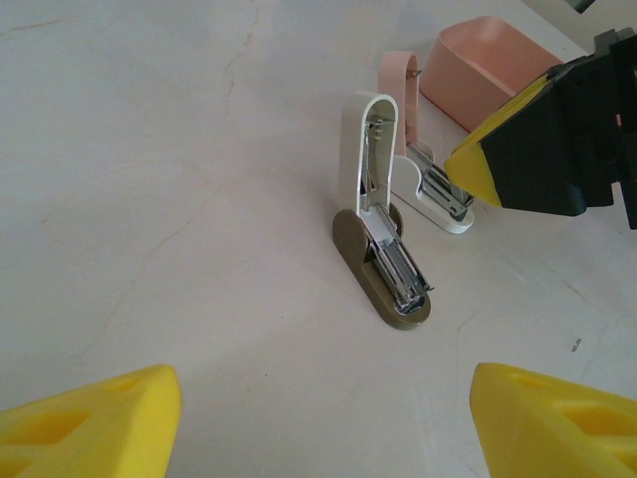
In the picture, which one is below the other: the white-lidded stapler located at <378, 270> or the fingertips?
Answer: the fingertips
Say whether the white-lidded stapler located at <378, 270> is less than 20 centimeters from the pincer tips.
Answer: yes
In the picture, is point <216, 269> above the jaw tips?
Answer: yes
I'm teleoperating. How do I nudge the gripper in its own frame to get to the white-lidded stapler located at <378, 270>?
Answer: 2.7 centimeters to the right, 2.5 centimeters down and 9.7 centimeters forward
